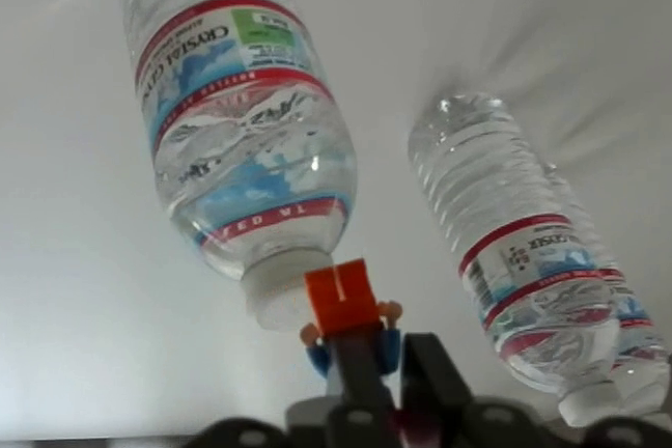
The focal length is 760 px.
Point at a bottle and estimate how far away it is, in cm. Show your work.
Location: (243, 121)
Edge pixels: (148, 134), (332, 97)
Apparent size = √((332 − 148)² + (134 − 97)²) = 188 px
Physical size ≈ 5.9 cm
Depth = focal length × physical size ÷ apparent size = 760 × 5.9 ÷ 188 = 23.9 cm
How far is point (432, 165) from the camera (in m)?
0.430
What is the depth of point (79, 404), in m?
0.671
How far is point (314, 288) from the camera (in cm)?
17.5
